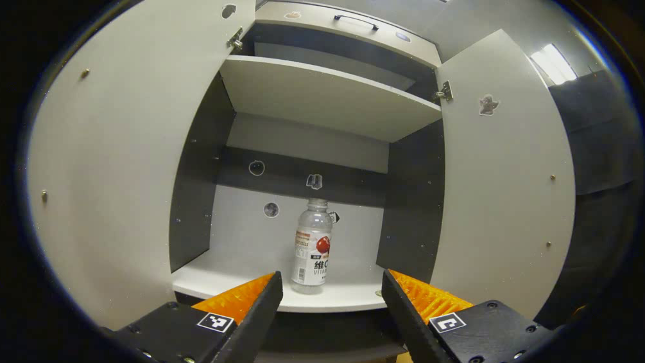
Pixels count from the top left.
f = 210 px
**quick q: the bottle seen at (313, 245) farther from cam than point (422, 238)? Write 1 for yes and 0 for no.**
0

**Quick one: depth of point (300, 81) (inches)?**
14.1 in

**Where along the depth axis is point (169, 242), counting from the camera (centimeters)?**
24.6 cm

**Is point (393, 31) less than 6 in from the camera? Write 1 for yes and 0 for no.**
0

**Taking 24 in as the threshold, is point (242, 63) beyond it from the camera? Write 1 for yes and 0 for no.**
0

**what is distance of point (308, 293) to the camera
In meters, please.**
0.323 m

